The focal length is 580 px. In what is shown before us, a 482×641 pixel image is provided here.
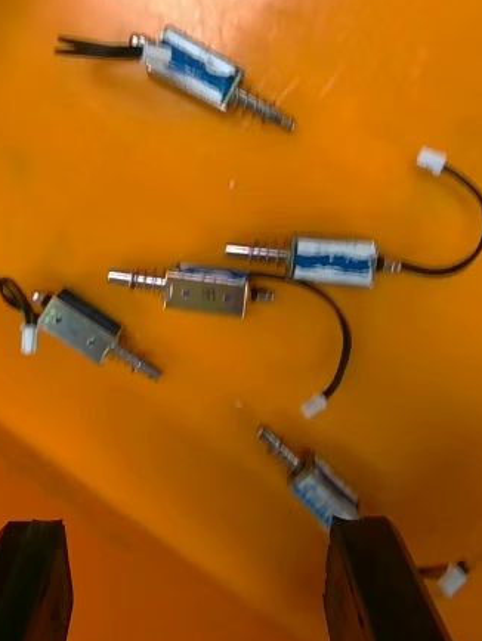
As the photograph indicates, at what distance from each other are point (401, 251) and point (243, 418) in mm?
92

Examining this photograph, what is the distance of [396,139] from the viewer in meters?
0.204

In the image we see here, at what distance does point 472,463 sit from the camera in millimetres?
246

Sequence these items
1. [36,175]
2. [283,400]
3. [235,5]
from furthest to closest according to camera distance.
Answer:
[283,400] → [36,175] → [235,5]

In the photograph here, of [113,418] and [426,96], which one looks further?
[113,418]

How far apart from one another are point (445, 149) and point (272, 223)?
66 mm

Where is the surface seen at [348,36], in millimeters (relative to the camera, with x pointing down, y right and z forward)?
(-97, 37, 192)

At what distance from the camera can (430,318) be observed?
8.90 inches

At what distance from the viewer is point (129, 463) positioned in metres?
0.254

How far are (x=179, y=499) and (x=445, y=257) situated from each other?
150 millimetres

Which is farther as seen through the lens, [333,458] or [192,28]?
[333,458]

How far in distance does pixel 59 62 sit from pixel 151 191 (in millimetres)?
57

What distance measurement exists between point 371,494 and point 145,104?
18.1 cm

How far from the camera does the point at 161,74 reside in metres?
0.184

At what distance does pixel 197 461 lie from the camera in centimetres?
25.2

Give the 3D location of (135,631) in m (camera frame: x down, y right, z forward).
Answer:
(0.117, -0.040, 0.227)

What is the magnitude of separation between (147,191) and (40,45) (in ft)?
0.213

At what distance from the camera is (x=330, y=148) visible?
0.674ft

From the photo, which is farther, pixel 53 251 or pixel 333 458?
pixel 333 458

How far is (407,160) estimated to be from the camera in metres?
0.206

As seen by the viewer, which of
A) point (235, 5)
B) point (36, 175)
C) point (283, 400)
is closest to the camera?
point (235, 5)

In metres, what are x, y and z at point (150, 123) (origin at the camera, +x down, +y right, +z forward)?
(-0.072, -0.033, 0.205)

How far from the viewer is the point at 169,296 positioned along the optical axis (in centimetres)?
21.3
